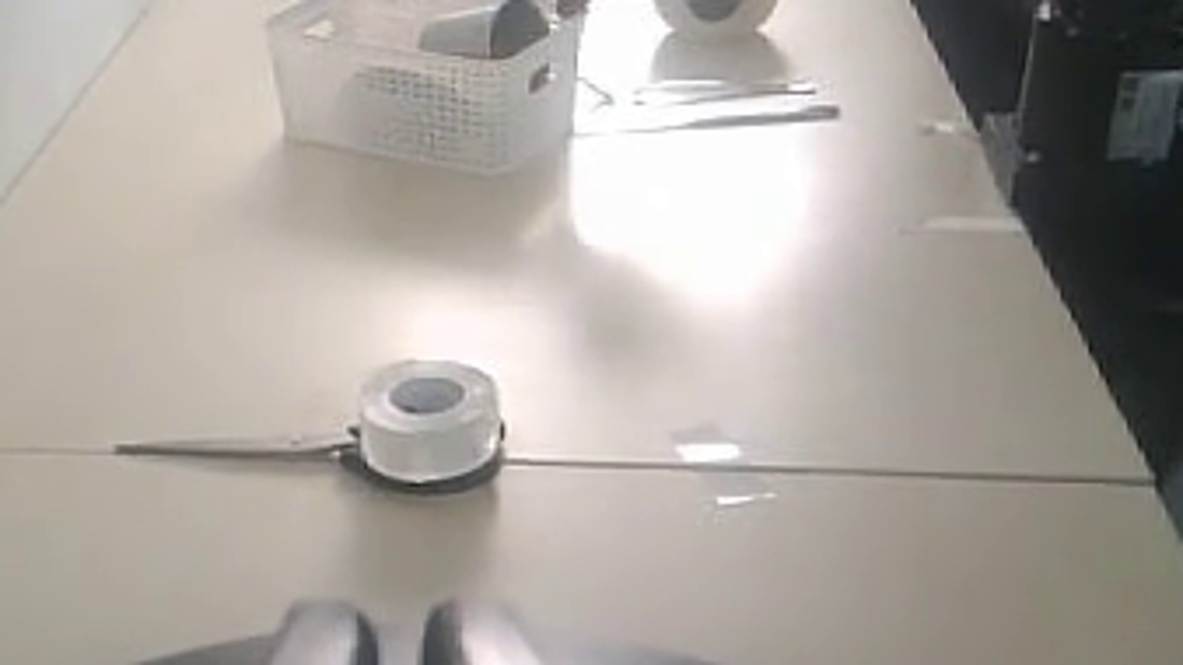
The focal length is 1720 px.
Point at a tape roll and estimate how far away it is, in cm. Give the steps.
Location: (428, 421)
Endpoints: (358, 425), (502, 425)
Size in the image = 502 − 358 = 144 px
Actual size ≈ 6.6 cm
Depth = focal length × actual size / size in the image = 1720 × 6.6 / 144 = 78.8 cm
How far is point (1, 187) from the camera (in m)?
1.093
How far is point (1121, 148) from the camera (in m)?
0.979
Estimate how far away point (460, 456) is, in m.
0.792
